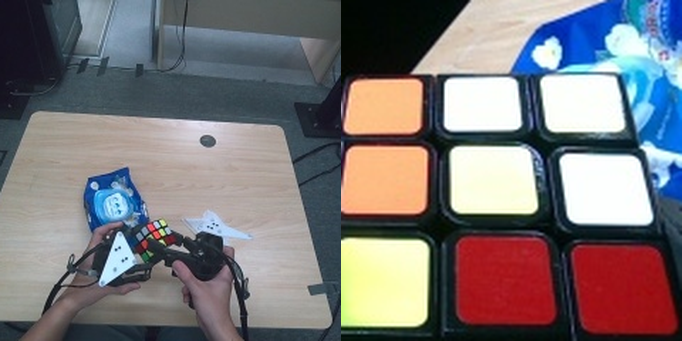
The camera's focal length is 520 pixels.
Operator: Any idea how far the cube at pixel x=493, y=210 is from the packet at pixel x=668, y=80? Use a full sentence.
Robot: The actual distance between the cube at pixel x=493, y=210 and the packet at pixel x=668, y=80 is close to 21.3 centimetres.
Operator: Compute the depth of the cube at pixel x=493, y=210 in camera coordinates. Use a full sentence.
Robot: The distance between the lens and the cube at pixel x=493, y=210 is 8.8 centimetres.
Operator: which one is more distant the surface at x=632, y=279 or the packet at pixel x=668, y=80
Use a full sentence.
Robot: Seen from the camera, of the surface at x=632, y=279 and the packet at pixel x=668, y=80 the further one is the packet at pixel x=668, y=80.
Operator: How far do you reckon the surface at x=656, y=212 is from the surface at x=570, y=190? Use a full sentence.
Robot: The straight-line distance between the surface at x=656, y=212 and the surface at x=570, y=190 is 1.5 centimetres.
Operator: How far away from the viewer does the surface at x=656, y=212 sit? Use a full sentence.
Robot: The z-distance from the camera to the surface at x=656, y=212 is 9.2 centimetres.
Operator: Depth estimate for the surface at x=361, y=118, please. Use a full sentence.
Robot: The distance from the camera to the surface at x=361, y=118 comes out to 9.8 centimetres.
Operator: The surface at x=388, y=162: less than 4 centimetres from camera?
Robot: no
